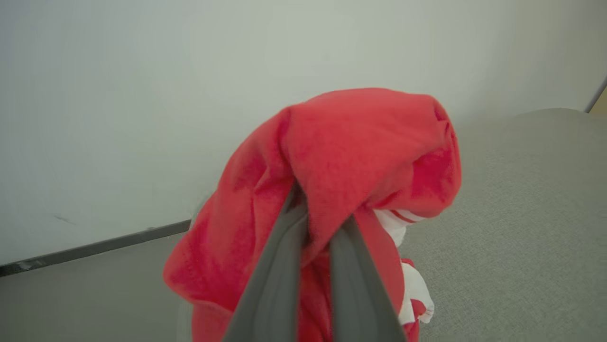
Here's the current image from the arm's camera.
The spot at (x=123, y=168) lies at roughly 0.641 m from the camera.
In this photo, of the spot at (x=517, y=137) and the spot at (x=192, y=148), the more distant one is the spot at (x=192, y=148).
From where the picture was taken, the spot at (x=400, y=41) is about 0.595 m away.
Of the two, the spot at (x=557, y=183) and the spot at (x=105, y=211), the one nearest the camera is the spot at (x=557, y=183).
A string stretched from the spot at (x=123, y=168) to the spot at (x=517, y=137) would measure 0.997 m.
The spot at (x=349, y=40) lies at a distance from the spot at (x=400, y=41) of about 0.140 m.
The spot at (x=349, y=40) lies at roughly 0.570 m from the camera.
